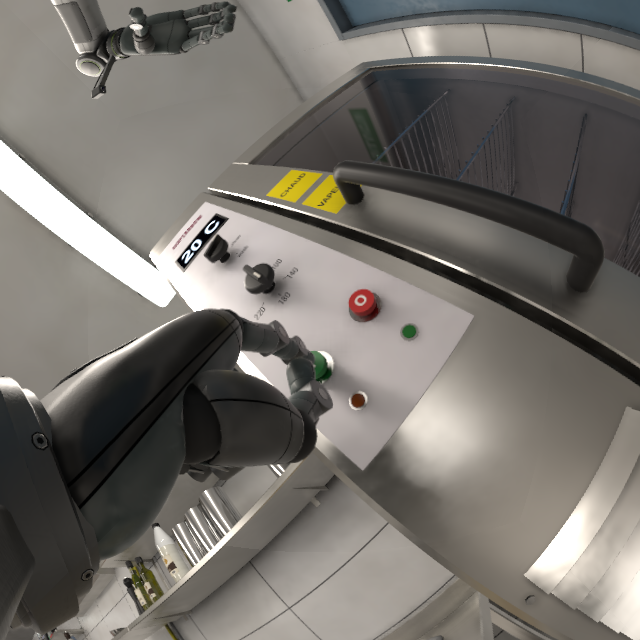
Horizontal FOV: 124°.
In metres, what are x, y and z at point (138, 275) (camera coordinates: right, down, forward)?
(-0.793, -0.194, 1.116)

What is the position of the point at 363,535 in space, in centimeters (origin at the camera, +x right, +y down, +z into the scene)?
(14.6, 72.3, 80.3)

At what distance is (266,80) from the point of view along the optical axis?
113.3 cm

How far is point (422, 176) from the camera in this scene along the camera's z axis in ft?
0.767

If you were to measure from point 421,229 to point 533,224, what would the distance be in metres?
0.123

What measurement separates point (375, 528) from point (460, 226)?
3.123ft

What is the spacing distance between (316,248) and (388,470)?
24.3 centimetres

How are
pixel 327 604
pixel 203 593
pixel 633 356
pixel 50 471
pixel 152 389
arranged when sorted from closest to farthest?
pixel 50 471, pixel 152 389, pixel 633 356, pixel 327 604, pixel 203 593

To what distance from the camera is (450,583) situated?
60.0 cm

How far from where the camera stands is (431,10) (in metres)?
0.543

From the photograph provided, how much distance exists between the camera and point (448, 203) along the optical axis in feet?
0.737

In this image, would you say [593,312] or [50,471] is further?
[593,312]

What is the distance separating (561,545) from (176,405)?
0.782ft

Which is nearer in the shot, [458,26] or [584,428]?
[584,428]

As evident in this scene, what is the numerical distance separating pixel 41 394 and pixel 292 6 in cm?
217.5

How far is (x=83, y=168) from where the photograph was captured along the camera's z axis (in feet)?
2.682

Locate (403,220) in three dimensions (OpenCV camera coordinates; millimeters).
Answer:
(89, -106, 296)

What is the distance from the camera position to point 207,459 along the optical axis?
8.2 centimetres

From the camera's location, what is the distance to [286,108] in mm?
1289

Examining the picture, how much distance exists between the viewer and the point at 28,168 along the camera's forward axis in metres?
0.594

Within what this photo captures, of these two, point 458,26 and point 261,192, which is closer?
point 261,192

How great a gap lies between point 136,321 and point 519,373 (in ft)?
5.090

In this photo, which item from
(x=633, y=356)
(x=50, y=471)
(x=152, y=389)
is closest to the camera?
(x=50, y=471)
